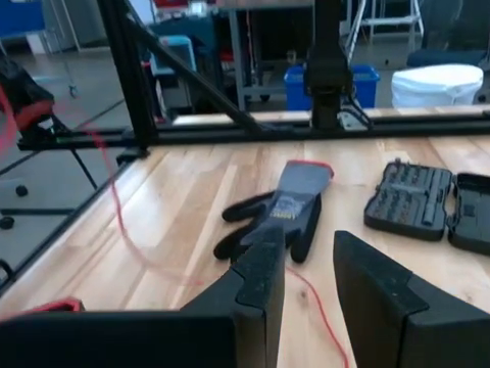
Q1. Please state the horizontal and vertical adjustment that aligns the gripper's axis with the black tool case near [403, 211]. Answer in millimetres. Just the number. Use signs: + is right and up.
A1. [+139, -112]

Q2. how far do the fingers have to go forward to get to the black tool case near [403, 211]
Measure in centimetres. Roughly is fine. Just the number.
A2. 27

